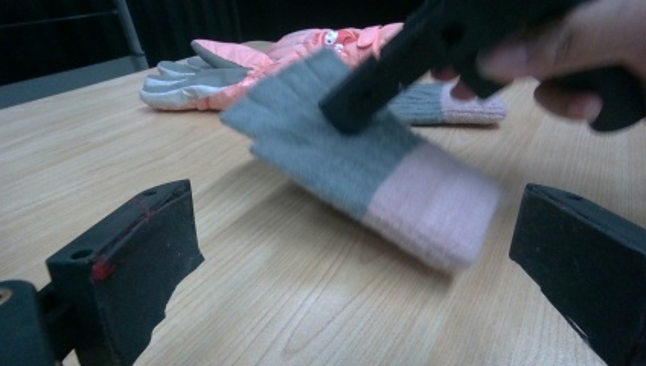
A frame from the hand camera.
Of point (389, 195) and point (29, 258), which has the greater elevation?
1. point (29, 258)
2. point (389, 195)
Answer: 2
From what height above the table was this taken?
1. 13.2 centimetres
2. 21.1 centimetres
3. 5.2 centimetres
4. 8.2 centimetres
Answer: 1
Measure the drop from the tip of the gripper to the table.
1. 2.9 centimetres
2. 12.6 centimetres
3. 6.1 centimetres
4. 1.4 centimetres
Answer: 3
